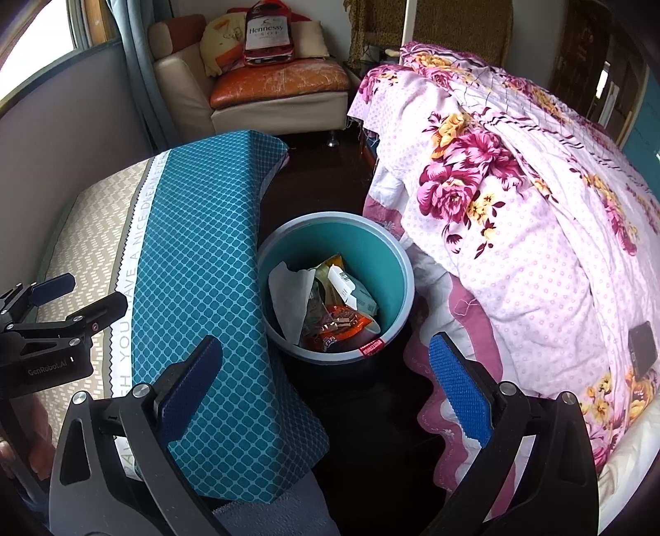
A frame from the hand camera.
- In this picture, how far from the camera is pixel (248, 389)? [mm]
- ~220 mm
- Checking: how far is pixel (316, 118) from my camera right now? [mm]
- ~1043 mm
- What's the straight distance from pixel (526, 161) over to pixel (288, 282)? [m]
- ~0.455 m
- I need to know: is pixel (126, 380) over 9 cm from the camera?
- yes
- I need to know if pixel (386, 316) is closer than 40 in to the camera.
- yes
